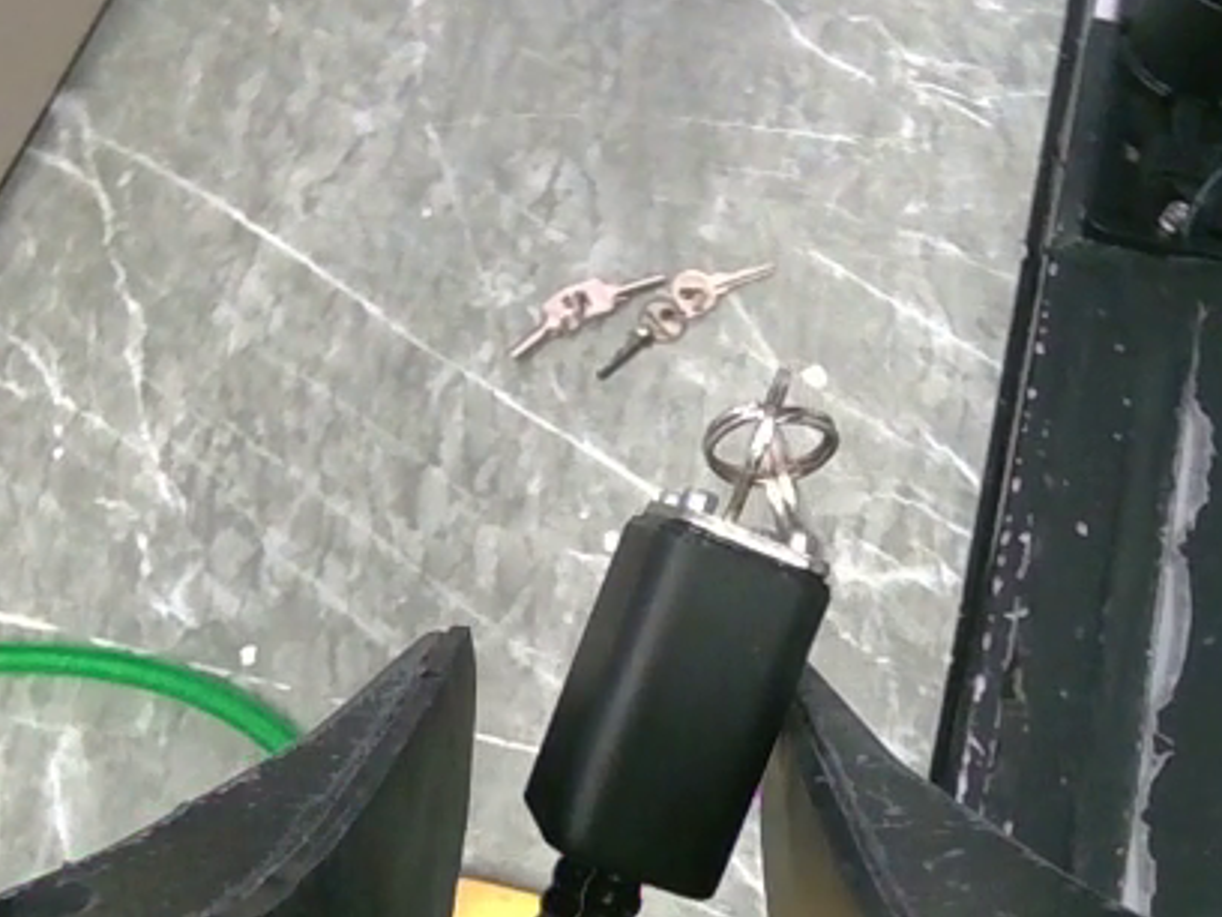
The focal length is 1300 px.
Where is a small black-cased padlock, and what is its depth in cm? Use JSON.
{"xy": [693, 651], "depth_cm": 11.6}
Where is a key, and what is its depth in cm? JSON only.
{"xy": [588, 298], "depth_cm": 53.5}
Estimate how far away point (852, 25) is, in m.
0.585
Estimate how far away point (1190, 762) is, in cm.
45.7
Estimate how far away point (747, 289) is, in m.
0.536
